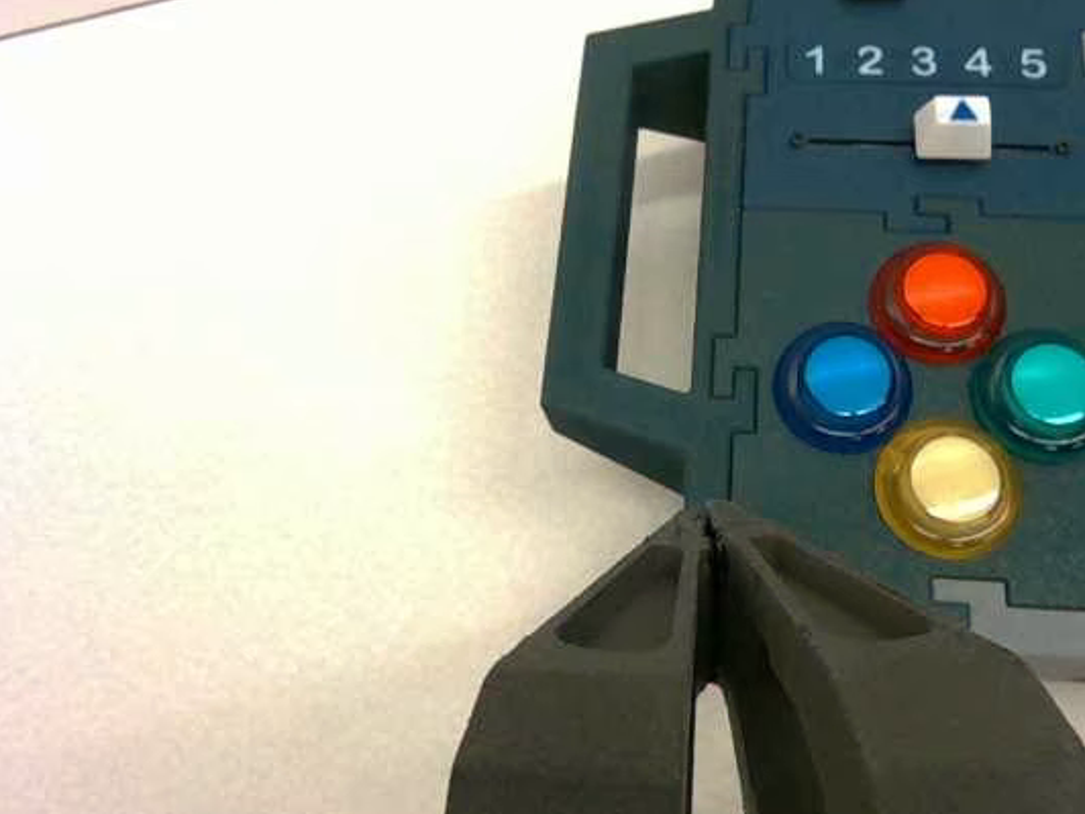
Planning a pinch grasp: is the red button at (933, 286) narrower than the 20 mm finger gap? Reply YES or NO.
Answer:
NO
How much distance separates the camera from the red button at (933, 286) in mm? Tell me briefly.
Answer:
From the lens, the red button at (933, 286) is about 212 mm away.
